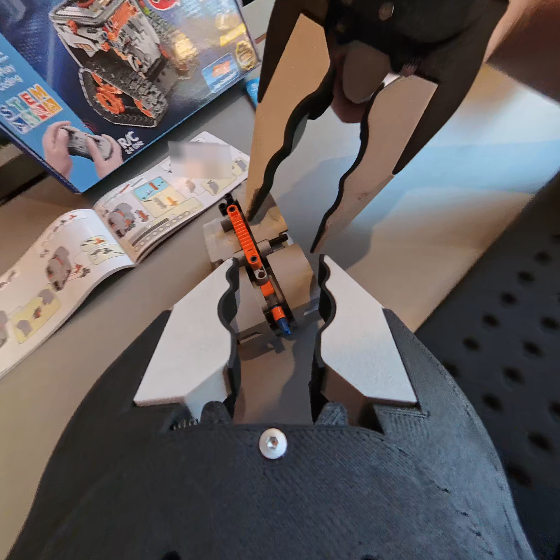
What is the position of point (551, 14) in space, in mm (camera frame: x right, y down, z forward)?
(154, -151, 133)

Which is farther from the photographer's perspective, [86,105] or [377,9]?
[86,105]

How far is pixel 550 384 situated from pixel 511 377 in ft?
0.060

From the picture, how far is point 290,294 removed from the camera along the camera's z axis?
14.8cm

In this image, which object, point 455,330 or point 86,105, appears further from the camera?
point 86,105

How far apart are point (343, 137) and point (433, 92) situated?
0.628ft

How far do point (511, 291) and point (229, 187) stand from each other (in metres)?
0.271

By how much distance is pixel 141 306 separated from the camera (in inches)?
8.93

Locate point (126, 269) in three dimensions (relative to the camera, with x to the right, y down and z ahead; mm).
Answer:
(-165, -11, 252)

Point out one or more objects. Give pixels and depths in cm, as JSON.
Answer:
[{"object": "blue toy box", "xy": [121, 75], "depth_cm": 26.9}, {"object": "black perforated board", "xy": [500, 333], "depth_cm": 14.7}, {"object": "orange toothed beam", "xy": [242, 233], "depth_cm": 16.4}, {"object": "open instruction booklet", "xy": [106, 242], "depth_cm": 25.9}, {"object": "grey table", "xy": [91, 348], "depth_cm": 21.6}]

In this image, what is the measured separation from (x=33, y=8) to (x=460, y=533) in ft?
1.424

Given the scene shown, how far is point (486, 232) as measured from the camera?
0.655 ft

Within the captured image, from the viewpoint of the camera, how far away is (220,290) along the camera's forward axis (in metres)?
0.103

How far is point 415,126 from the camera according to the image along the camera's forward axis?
11.7 cm

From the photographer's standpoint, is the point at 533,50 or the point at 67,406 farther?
the point at 67,406

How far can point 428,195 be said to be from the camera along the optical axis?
0.742 feet

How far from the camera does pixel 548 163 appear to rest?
218 mm

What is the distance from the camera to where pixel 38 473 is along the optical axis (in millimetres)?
177
